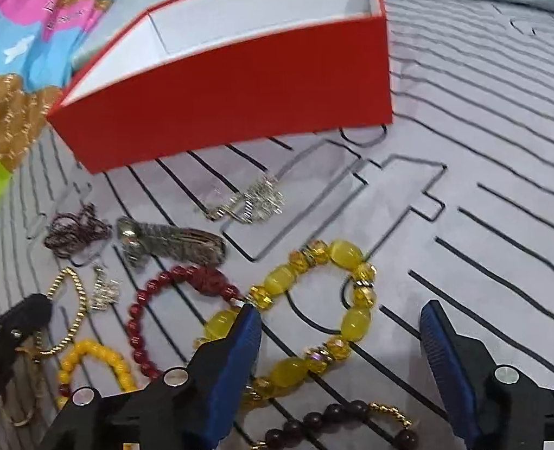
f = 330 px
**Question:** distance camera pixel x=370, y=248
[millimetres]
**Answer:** roughly 137 millimetres

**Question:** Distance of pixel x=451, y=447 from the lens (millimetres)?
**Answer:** roughly 85 millimetres

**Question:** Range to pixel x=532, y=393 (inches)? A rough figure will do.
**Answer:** roughly 2 inches

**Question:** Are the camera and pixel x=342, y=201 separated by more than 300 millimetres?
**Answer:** no

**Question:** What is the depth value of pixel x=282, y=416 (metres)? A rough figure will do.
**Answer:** roughly 0.11 metres

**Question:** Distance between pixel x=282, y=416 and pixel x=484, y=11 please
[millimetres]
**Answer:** roughly 354 millimetres

